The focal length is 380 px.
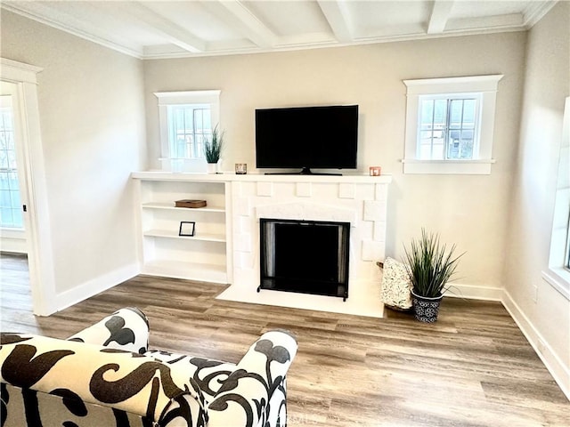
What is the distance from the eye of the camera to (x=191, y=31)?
384 centimetres

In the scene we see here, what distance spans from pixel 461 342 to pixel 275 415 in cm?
200

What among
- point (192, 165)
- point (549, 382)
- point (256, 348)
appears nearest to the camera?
point (256, 348)

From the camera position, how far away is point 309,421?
209 centimetres

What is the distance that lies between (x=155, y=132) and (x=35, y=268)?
2091mm

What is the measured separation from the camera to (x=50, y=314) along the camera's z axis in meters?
3.46

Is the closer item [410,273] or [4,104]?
[410,273]

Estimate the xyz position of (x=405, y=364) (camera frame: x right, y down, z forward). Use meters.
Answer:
(0.85, 1.07, 2.66)

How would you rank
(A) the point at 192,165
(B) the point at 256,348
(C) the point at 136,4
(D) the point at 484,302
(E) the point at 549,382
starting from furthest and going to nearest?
(A) the point at 192,165 > (D) the point at 484,302 > (C) the point at 136,4 > (E) the point at 549,382 > (B) the point at 256,348

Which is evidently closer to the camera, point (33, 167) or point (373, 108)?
point (33, 167)

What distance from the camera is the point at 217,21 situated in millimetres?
3543

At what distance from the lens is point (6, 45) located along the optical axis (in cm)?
298

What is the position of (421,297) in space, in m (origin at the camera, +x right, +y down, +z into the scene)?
(1.20, 0.74, 3.30)

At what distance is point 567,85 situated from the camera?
2516 millimetres

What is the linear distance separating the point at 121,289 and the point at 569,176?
4.21 meters

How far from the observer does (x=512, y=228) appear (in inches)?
142

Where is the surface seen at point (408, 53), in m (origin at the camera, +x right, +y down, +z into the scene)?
(1.22, -1.59, 3.74)

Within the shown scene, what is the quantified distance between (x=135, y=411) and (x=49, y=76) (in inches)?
138

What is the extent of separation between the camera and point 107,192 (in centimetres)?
411

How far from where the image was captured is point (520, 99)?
3504mm

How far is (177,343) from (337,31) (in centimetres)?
306

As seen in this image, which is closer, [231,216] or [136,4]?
[136,4]

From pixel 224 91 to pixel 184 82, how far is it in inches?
21.4
